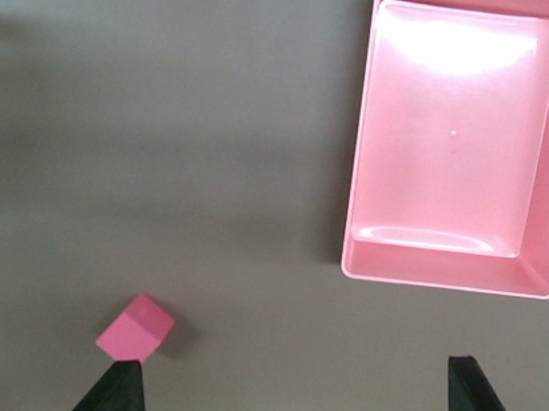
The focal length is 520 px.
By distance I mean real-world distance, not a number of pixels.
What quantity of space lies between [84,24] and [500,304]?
63.2 centimetres

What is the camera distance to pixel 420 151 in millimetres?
622

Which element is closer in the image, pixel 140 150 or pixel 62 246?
pixel 140 150

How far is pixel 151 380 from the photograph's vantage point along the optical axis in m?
0.759

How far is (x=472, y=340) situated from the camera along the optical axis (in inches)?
26.79

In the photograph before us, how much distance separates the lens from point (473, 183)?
62.4 cm

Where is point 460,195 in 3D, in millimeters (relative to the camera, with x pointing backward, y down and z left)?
(-630, -12, -234)

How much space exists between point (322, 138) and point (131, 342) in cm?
35.0

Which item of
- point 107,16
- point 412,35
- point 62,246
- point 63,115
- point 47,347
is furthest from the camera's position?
point 47,347

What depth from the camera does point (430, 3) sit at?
1.856ft

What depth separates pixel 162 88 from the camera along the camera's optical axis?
2.113 feet

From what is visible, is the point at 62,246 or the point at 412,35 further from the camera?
the point at 62,246

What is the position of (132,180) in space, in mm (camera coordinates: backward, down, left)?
(-681, -33, 179)

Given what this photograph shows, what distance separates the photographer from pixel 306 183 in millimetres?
652

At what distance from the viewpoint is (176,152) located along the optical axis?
2.178 ft

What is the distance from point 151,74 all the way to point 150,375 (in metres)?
0.415

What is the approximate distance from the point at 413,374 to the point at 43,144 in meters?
0.573

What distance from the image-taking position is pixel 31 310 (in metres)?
0.752

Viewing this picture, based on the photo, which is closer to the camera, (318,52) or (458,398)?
(458,398)

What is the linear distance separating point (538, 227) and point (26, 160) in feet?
2.125

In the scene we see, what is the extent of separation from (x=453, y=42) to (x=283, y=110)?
0.218m

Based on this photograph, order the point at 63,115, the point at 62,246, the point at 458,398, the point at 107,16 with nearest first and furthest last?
the point at 458,398, the point at 107,16, the point at 63,115, the point at 62,246

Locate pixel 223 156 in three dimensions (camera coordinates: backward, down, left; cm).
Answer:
(-65.7, -6.2, 6.2)
